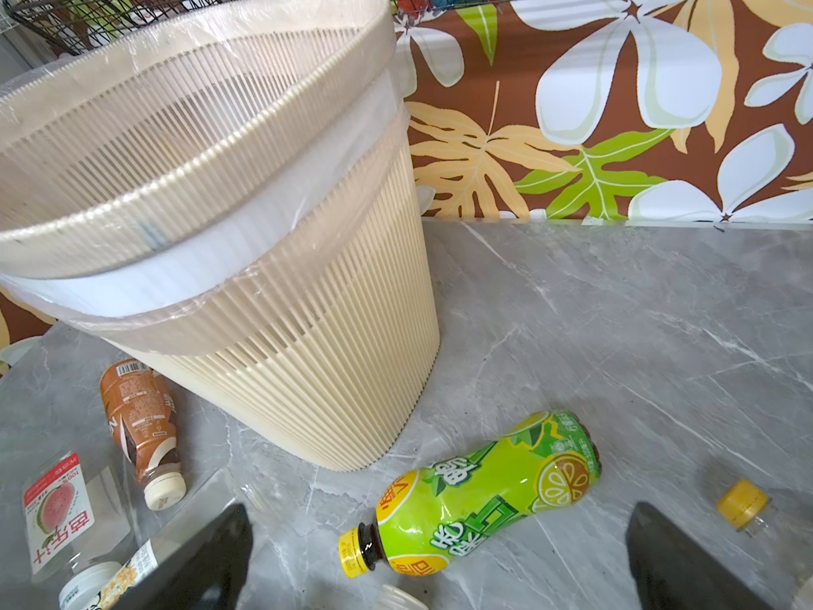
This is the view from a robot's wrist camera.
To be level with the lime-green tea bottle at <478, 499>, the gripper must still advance 12 cm.
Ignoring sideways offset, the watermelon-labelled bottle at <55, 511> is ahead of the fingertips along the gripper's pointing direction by 17 cm.
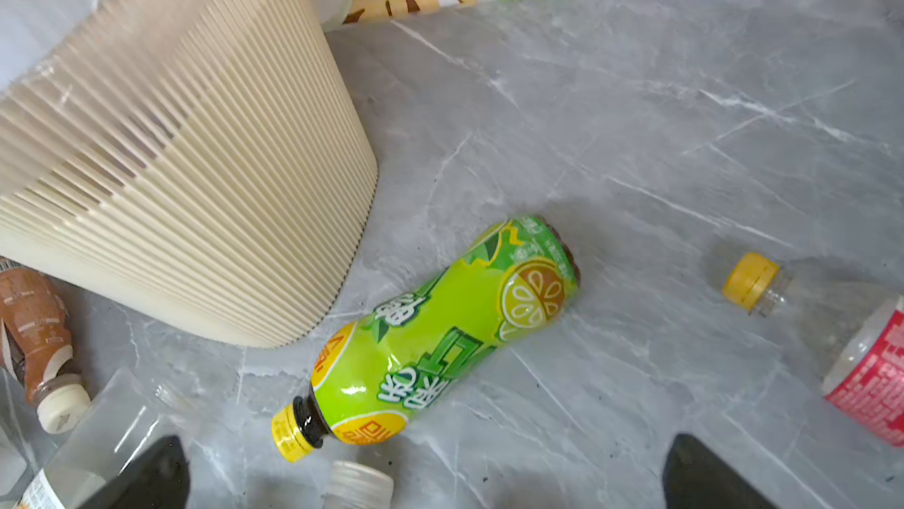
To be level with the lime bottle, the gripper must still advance 15 cm.
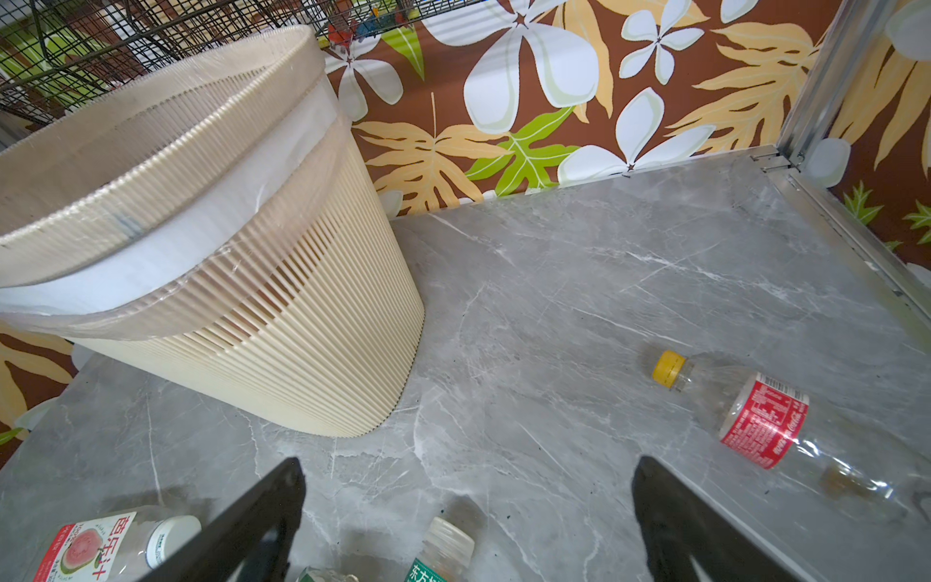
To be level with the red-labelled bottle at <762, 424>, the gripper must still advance 11 cm.
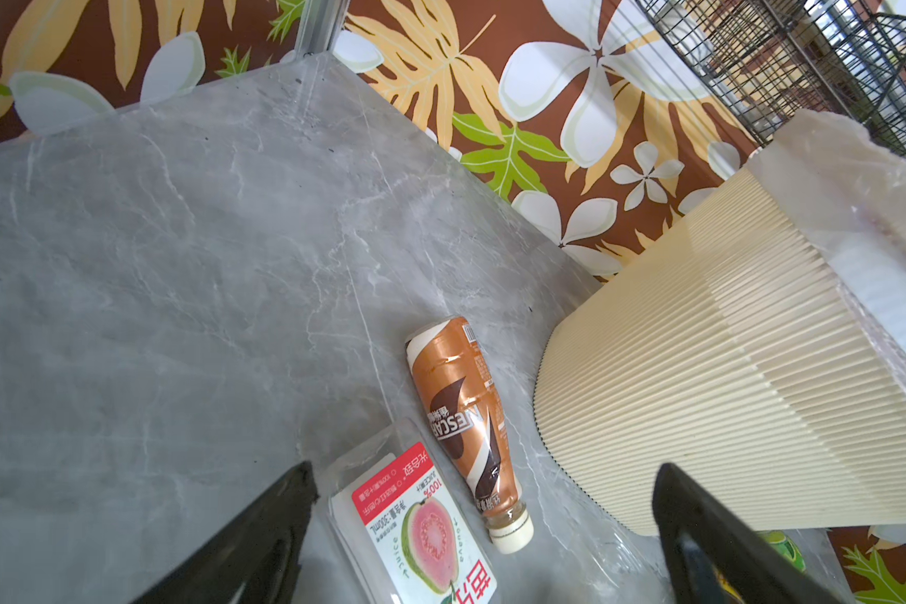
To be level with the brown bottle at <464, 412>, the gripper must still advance 13 cm.
